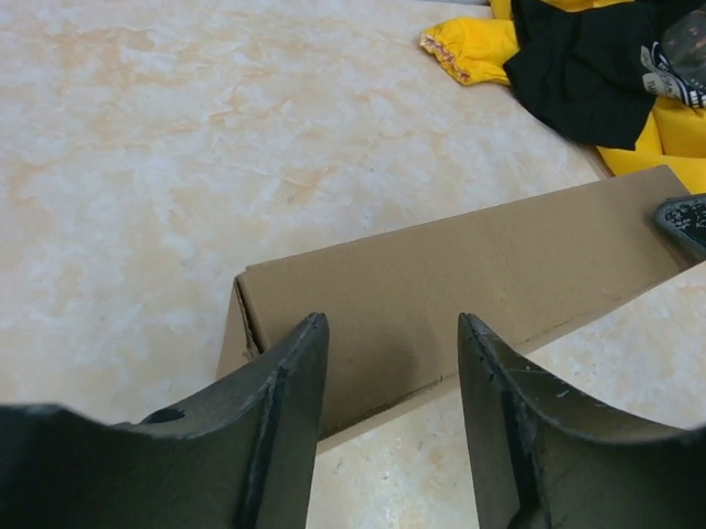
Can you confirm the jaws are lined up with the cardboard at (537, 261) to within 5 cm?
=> nope
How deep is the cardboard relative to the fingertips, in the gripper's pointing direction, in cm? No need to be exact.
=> Something like 5 cm.
